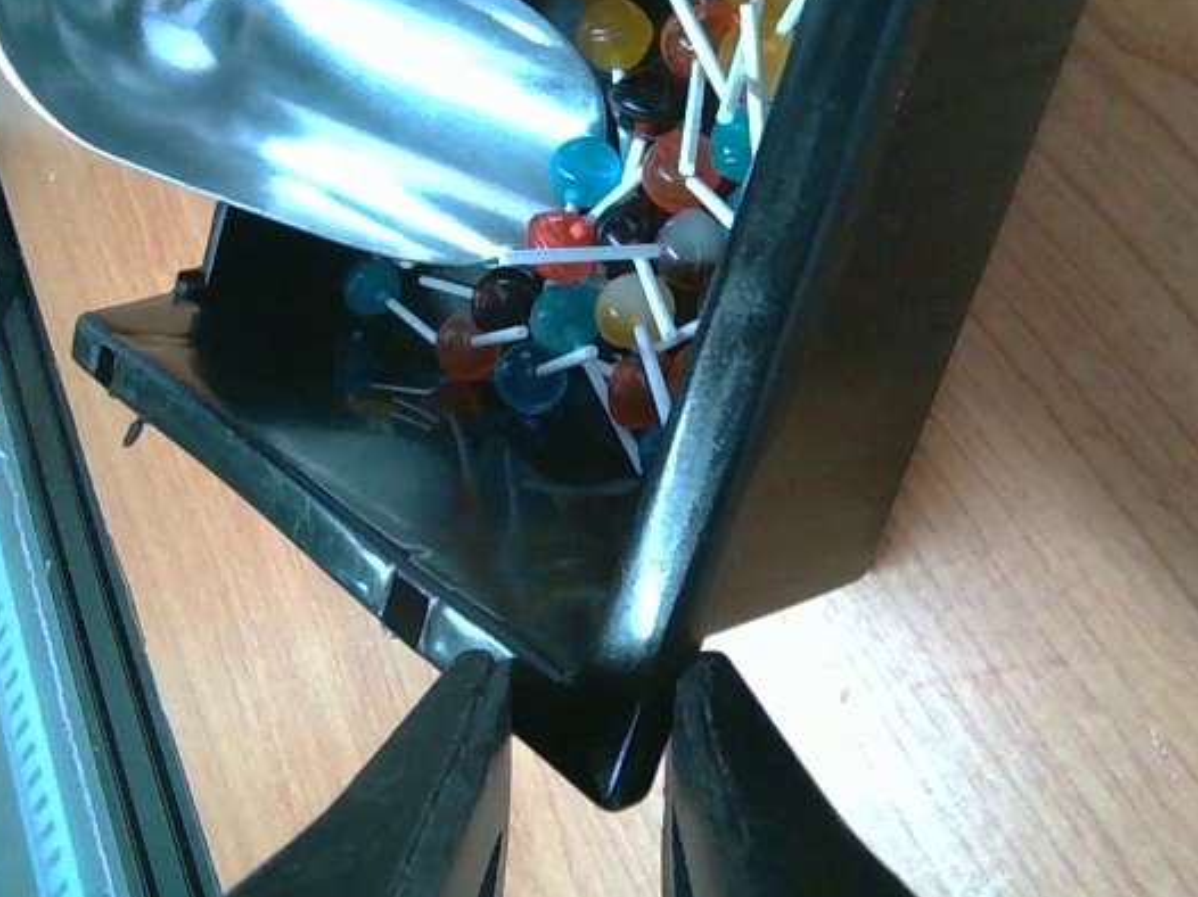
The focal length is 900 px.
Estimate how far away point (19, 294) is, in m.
0.397
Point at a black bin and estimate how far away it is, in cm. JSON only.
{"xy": [506, 536], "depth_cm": 12.6}
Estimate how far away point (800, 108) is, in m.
0.078
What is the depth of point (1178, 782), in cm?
12.3
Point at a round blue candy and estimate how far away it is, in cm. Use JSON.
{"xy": [531, 392], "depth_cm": 17.8}
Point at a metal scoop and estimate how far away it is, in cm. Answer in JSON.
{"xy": [217, 28], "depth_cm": 16.4}
